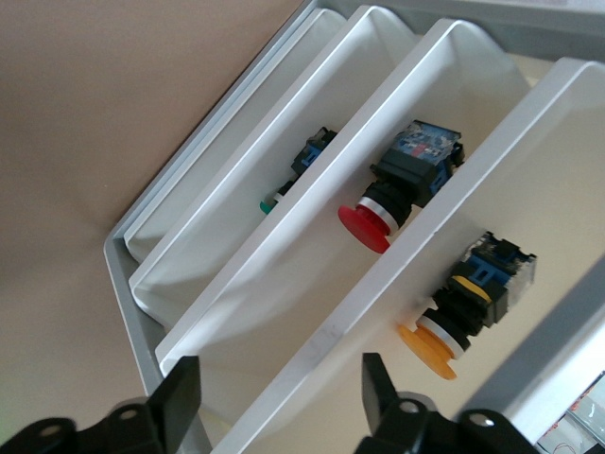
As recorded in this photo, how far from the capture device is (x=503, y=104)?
21.5 centimetres

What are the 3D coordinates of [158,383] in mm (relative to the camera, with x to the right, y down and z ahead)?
(-82, 85, 203)

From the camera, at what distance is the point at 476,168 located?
0.536 ft

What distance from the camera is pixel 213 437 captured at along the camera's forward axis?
194 millimetres

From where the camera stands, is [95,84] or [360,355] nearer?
[360,355]

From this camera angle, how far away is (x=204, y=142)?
11.79 inches

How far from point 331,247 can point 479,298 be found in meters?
0.091

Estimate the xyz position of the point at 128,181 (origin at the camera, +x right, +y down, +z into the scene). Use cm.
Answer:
(-14.8, -4.2, 30.4)

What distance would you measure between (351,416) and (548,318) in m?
0.147

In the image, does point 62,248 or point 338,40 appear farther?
point 62,248

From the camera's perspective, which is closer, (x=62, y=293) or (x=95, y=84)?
(x=95, y=84)

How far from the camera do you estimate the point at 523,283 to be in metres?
0.199

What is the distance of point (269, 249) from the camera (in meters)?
0.207

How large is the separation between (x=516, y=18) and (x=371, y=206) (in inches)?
4.53

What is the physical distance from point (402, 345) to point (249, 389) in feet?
0.345

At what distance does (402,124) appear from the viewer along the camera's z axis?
8.54 inches

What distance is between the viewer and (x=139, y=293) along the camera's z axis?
252mm

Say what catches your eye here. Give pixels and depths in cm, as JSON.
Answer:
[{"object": "red mushroom button", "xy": [373, 221], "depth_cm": 20.8}, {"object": "white drawer lip", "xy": [332, 330], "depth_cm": 16.8}, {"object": "orange-capped button", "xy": [444, 336], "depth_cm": 19.5}]
